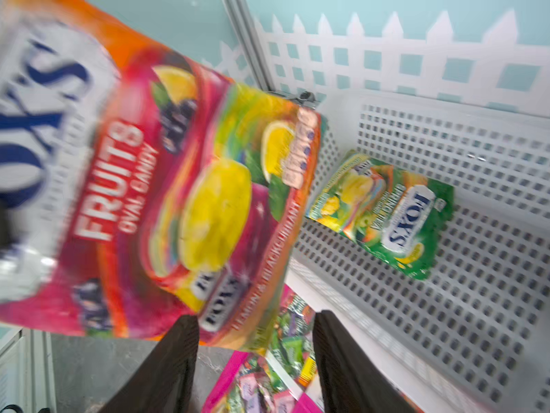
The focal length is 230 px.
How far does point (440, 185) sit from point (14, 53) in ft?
1.330

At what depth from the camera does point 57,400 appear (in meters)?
0.364

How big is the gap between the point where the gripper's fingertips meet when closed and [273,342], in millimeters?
213

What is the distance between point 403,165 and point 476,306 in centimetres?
18.5

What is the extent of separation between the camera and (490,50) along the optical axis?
29.9cm

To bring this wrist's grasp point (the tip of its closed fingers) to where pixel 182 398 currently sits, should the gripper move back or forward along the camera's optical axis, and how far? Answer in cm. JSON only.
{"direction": "back", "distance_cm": 2.1}

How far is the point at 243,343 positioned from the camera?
123 mm

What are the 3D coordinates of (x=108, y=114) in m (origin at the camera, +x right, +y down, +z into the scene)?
(-0.064, -0.033, 0.082)

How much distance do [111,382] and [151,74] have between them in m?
0.457

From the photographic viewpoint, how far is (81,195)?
0.078 m

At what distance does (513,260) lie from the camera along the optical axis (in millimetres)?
288

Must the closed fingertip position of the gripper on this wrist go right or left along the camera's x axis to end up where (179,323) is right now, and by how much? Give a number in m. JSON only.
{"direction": "left", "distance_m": 0.027}

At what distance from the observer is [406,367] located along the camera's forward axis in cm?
18.9

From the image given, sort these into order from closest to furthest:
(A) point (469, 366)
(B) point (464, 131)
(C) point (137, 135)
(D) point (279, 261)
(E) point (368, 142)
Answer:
(C) point (137, 135), (D) point (279, 261), (A) point (469, 366), (B) point (464, 131), (E) point (368, 142)

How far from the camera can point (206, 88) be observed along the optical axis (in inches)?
4.03

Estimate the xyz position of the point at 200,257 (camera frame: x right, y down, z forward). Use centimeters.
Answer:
(-3.5, 2.2, 10.5)

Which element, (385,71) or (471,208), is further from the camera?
(385,71)

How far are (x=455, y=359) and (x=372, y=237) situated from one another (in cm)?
13.7

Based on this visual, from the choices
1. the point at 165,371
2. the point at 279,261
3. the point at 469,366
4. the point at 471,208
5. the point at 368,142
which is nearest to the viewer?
the point at 165,371

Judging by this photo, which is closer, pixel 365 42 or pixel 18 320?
pixel 18 320

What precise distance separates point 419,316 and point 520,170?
186 mm

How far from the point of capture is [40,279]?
2.92 inches

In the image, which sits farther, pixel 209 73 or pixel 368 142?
pixel 368 142

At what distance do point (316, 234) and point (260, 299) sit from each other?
0.258m

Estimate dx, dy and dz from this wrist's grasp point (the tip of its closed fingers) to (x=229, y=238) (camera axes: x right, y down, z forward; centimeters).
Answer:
(-1.5, -3.4, 1.6)

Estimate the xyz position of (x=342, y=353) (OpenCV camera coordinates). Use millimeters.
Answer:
(19, 40, 71)

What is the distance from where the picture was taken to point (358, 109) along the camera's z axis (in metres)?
0.364
